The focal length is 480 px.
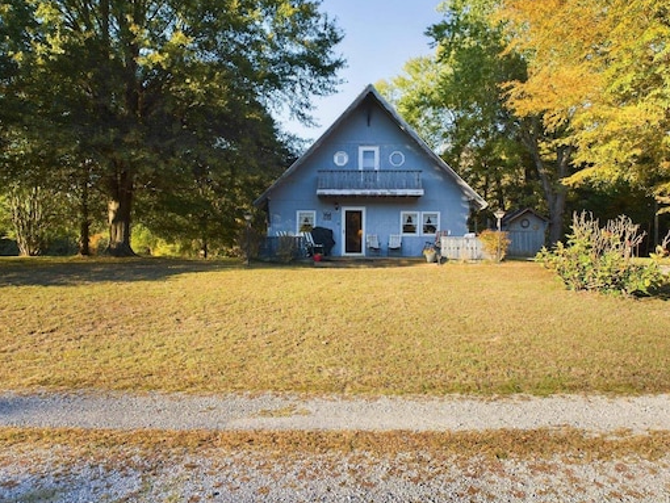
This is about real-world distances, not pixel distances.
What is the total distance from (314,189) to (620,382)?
1718 centimetres

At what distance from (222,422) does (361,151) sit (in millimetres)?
18462

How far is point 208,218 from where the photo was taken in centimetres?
2675

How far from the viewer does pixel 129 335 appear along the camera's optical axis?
788 cm

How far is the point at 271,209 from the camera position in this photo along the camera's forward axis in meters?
22.0

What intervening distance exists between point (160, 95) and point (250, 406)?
678 inches

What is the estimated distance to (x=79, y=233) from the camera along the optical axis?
29.7 m

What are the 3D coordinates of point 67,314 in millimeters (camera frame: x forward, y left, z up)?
(8987, 4970, -1163)

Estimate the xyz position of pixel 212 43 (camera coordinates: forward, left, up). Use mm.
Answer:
(18093, 4714, 7976)

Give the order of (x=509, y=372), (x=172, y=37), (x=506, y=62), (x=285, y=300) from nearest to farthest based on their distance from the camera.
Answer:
(x=509, y=372)
(x=285, y=300)
(x=172, y=37)
(x=506, y=62)

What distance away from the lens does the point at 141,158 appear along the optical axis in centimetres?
1634

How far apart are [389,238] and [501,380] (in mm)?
16252

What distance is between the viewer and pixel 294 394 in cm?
548

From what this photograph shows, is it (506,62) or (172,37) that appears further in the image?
(506,62)

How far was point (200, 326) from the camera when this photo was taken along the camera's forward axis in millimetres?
8382

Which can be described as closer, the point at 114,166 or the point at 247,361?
the point at 247,361

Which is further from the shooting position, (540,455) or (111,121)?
(111,121)

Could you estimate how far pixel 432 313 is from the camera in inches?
367

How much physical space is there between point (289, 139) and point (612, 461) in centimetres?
2349

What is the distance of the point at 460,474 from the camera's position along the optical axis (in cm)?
369

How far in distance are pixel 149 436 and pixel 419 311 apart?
6.06 m

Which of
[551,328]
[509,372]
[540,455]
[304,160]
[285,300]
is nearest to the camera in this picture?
[540,455]

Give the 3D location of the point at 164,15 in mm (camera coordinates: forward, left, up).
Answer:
(17793, 6441, 8961)
